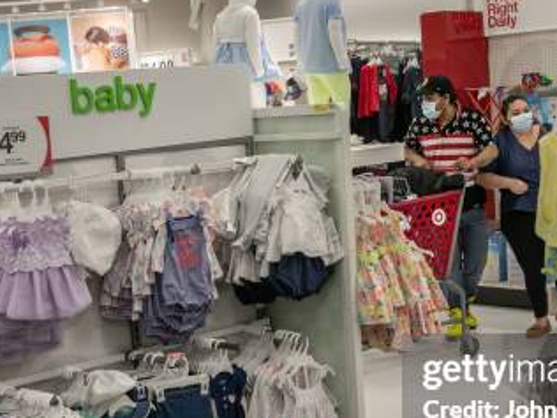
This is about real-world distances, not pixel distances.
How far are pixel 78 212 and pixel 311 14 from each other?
2.11 m

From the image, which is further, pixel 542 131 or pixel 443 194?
pixel 542 131

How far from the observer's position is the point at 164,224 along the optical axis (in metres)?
3.82

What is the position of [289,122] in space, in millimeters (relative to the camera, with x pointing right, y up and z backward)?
(51, 378, -4381)

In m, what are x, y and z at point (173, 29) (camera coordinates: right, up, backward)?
(-2.03, 3.49, -19.58)

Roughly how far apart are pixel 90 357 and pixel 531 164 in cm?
340

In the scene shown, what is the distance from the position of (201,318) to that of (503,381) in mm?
1556

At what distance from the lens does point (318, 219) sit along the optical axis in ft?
13.1

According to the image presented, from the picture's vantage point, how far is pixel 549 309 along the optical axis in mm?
7165

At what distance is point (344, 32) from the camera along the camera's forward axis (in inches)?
208

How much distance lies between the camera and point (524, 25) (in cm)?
833

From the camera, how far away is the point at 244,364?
4.21m

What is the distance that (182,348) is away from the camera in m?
4.20

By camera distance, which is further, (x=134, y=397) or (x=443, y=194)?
(x=443, y=194)

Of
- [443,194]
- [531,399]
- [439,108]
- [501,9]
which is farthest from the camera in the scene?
[501,9]

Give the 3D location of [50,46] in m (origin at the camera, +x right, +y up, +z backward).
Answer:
(-3.78, 2.68, -16.74)

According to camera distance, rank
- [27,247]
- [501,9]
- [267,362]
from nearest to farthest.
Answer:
[27,247]
[267,362]
[501,9]

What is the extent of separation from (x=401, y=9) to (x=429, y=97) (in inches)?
371

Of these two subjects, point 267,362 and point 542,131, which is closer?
point 267,362

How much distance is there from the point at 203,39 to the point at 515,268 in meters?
12.7

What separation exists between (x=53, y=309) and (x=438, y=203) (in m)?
2.56

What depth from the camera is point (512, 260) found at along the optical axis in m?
7.92

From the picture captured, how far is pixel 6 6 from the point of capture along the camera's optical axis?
18.2m
